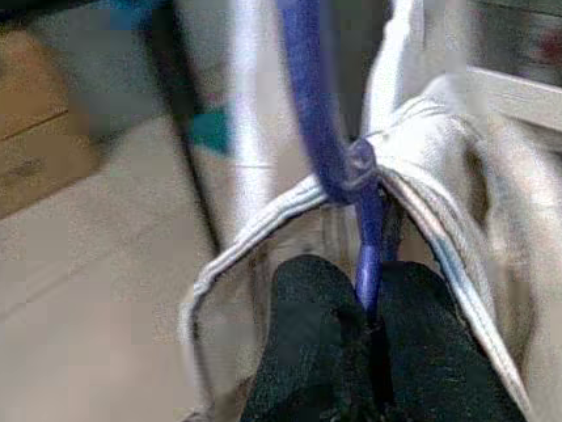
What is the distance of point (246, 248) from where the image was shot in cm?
11.0

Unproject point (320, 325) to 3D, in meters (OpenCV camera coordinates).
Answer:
(0.005, 0.015, 0.070)

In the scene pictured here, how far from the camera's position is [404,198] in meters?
0.096

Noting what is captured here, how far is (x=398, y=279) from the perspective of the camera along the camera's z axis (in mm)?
82

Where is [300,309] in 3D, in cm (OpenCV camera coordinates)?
(0.3, 1.4, 7.4)

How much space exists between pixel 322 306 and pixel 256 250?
0.039m

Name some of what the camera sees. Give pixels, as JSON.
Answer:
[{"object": "purple hanger", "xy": [316, 96]}]

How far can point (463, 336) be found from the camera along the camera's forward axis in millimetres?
71

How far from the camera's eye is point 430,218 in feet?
0.311

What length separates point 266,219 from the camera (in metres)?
0.105

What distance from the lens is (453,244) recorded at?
94 mm

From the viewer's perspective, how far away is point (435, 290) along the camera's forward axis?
8.0 centimetres
